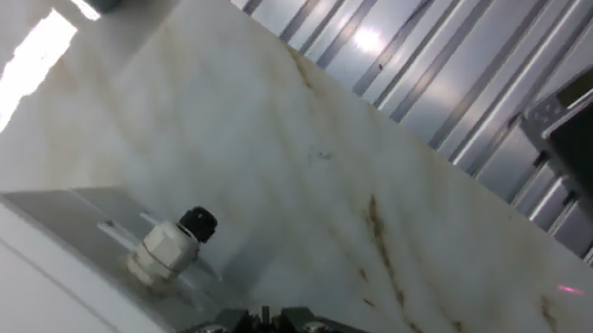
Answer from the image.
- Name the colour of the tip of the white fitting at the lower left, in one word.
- Black
- From where the camera stands, is the point at [528, 108] or the point at [88, 224] closer? Answer in a sentence.
- The point at [88, 224] is nearer.
- I'd like to know the distance between the point at [199, 100] and the point at [166, 248]. Tell me briefly.
- Looks like 20 cm.
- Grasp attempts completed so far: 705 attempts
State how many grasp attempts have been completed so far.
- 705 grasp attempts have been completed so far.
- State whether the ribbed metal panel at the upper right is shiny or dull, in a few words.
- Shiny, reflecting light
- Does the point at [166, 248] lie beyond 65 cm of the camera? Answer yes or no.
- no
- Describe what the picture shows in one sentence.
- A marble-patterned surface with brown veins lies beside a ribbed, shiny metal panel, with a white fitting with a black tip on a grey piece at the lower left.
